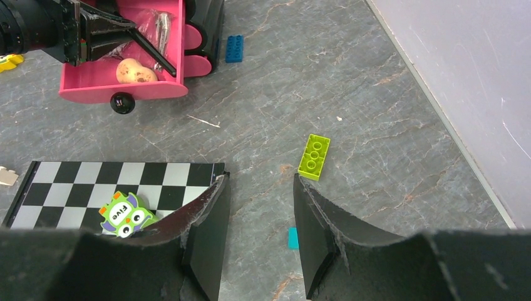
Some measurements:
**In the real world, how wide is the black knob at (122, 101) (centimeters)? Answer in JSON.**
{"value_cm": 3.0}

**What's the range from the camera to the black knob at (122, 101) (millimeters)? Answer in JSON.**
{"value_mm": 358}

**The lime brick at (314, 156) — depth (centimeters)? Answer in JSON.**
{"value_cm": 40.7}

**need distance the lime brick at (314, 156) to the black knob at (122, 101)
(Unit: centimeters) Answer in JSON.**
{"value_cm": 27.9}

